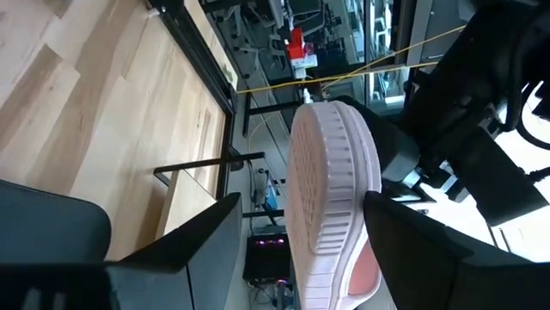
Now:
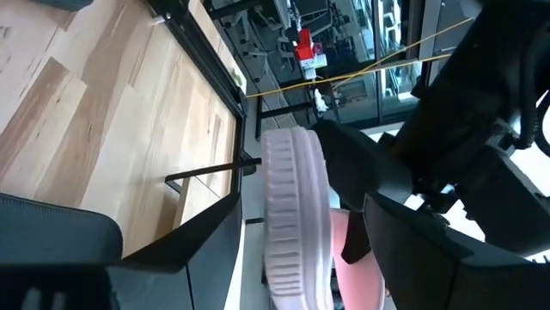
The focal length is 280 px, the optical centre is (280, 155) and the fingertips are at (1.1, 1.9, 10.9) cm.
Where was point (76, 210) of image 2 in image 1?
[70, 199]
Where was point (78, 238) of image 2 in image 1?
[70, 227]
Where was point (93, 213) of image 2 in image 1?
[86, 202]
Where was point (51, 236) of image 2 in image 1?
[44, 223]
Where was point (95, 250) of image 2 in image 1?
[86, 239]
